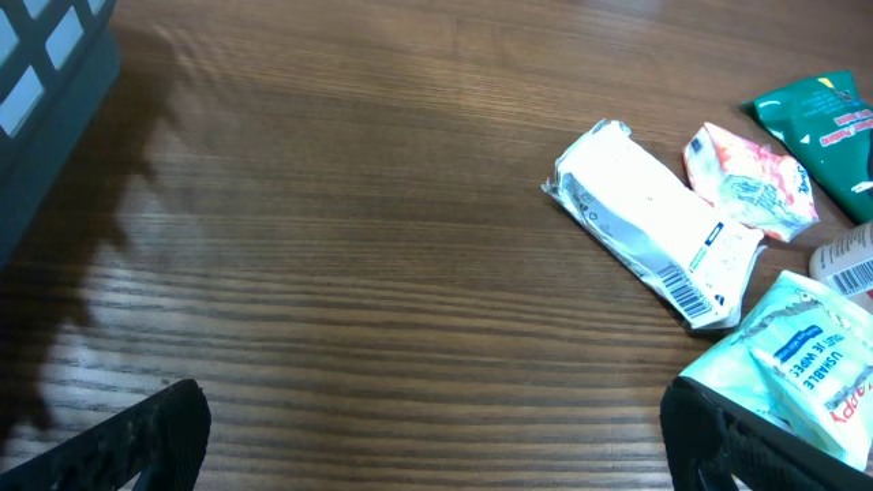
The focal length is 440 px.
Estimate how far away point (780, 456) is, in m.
0.064
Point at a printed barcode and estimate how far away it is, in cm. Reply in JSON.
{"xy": [689, 299], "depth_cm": 23.1}
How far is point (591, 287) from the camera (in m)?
0.241
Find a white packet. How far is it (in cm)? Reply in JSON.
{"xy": [684, 246], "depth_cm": 23.6}
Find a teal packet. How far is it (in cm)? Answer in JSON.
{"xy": [813, 113], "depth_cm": 33.8}
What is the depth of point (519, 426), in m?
0.197
